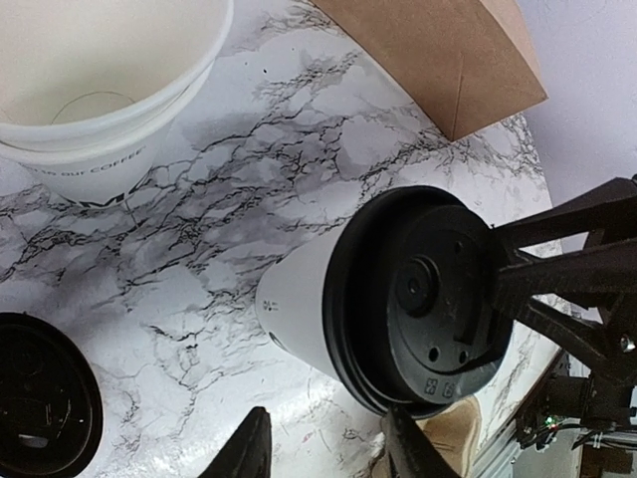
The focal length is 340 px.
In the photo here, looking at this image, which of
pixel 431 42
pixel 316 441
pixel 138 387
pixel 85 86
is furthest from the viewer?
pixel 431 42

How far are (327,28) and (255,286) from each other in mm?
237

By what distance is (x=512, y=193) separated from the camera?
1.292ft

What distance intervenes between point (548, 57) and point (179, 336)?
2.257ft

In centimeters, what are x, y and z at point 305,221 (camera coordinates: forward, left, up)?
(22.5, 1.3, 1.6)

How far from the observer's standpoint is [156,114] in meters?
0.073

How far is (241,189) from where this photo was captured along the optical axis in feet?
0.672

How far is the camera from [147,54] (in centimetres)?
12.0

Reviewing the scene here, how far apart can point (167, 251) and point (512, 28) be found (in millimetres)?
326

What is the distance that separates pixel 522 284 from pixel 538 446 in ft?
1.603

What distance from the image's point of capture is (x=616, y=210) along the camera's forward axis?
106 millimetres

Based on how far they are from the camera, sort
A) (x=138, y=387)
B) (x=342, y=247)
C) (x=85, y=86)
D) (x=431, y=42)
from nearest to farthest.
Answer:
(x=342, y=247) → (x=85, y=86) → (x=138, y=387) → (x=431, y=42)

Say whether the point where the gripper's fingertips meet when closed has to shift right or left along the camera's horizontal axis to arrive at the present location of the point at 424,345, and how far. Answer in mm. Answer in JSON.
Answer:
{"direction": "right", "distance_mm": 31}

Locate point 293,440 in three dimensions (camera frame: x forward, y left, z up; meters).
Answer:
(0.197, 0.021, -0.129)

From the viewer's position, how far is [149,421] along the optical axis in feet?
0.507

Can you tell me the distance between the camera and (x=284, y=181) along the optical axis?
0.221 meters

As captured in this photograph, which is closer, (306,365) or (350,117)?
(306,365)

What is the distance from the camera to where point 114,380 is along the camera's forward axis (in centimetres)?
14.9

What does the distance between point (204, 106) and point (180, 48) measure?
9.8 centimetres

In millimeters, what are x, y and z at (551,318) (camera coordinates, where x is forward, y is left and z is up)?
(106, -86, -28)

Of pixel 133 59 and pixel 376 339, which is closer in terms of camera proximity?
pixel 376 339

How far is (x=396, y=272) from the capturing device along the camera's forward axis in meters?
0.101

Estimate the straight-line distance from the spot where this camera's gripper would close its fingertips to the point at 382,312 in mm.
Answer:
37

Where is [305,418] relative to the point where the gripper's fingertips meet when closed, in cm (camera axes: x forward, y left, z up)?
(11.1, 1.4, -6.2)

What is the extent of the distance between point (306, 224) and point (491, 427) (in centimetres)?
31.5

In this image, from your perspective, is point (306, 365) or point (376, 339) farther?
point (306, 365)

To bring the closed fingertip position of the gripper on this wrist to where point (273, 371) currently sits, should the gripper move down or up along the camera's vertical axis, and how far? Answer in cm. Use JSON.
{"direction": "down", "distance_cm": 2.6}
